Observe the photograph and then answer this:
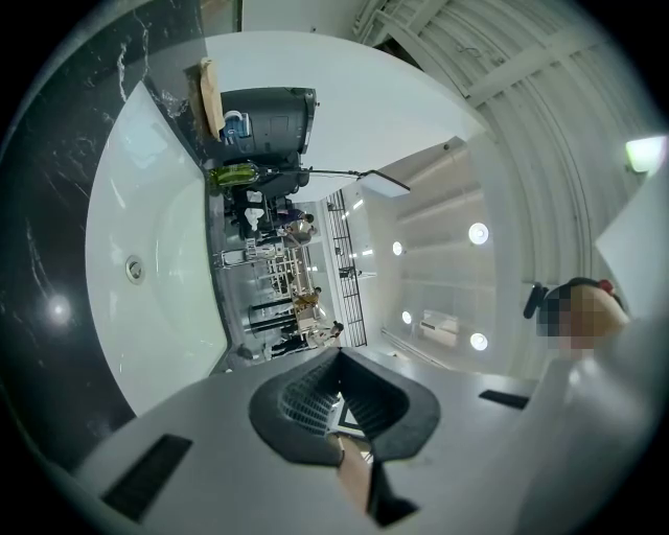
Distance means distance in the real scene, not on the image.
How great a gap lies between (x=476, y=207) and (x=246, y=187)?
5787mm

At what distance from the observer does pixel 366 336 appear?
681.1cm

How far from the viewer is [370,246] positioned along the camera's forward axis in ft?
22.945

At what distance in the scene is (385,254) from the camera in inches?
273.29

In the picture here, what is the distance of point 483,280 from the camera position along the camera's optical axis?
12.248ft

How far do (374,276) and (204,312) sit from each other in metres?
6.986

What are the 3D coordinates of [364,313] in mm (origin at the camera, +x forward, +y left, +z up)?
(6822, -1227, -2034)

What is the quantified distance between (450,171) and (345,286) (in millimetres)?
5944

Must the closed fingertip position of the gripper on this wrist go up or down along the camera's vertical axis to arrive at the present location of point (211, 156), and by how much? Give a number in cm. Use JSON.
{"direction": "up", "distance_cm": 37.8}

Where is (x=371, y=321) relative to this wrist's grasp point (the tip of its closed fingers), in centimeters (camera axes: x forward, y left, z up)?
(676.9, -157.5, -235.4)

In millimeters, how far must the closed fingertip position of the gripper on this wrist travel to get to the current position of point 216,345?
351

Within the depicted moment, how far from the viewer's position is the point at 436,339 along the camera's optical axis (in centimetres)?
522.8

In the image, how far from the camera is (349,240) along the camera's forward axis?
7005 mm

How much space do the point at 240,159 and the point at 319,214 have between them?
542.0 centimetres

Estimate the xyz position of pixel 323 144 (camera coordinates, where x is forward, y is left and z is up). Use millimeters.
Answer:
(2021, 200, 1876)

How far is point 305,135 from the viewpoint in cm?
103.4

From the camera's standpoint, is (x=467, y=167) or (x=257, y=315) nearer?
(x=257, y=315)

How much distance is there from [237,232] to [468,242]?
20.213 ft

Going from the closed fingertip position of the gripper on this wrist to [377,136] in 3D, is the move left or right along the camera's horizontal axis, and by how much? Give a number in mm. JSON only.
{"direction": "right", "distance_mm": 634}

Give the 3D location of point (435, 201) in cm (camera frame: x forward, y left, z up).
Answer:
(505.2, -366.4, 251.4)

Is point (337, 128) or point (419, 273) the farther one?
point (419, 273)

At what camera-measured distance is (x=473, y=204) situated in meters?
3.798

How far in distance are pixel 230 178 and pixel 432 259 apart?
6.482 metres

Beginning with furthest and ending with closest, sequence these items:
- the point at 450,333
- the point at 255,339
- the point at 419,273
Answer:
the point at 419,273
the point at 450,333
the point at 255,339

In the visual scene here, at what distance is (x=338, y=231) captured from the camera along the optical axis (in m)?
6.921

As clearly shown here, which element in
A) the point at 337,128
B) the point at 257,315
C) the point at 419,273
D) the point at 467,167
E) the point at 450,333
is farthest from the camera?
the point at 419,273

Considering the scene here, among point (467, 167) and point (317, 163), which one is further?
point (467, 167)
